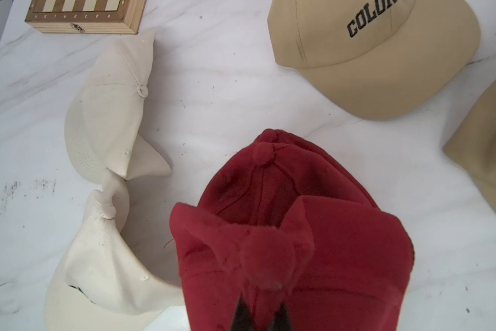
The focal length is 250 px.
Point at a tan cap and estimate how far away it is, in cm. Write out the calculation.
Location: (374, 29)
Endpoints: (269, 33), (479, 33)
Size in the image = 479 - 269 = 210 px
Actual size ≈ 21.4 cm
Distance from the camera = focal length × actual size / size in the image = 250 × 21.4 / 210 = 25.5 cm
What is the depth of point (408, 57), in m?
0.258
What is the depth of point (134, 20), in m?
0.398
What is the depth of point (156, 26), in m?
0.396
